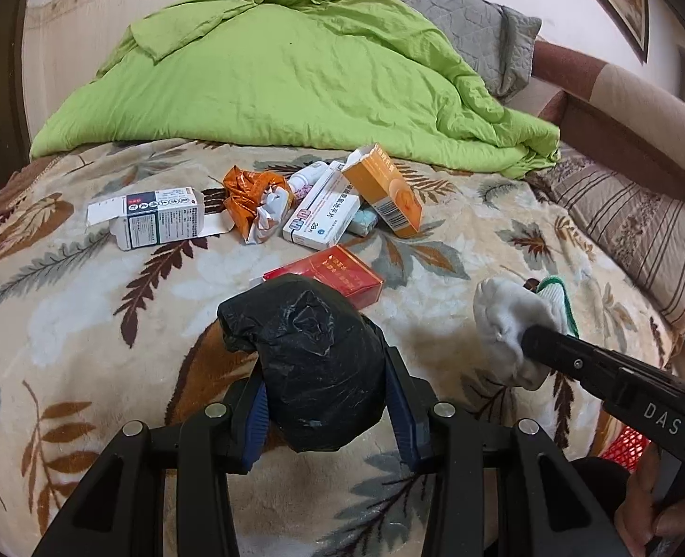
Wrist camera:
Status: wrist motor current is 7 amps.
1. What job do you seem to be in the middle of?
Tidying up litter on a bed
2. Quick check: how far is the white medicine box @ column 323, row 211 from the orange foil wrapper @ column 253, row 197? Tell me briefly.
Looks like 2.7in.
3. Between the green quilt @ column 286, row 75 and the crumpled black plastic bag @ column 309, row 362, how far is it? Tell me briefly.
Looks like 22.4in.
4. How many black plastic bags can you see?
One
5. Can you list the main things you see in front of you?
Small boxes, crumpled wrapper, plastic bag, glove, blanket, quilt, pillows
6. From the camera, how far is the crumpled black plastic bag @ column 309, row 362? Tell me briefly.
I'd estimate 3.6in.
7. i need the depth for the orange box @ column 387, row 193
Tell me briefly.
Roughly 10.9in from the viewpoint.
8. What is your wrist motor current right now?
7 amps
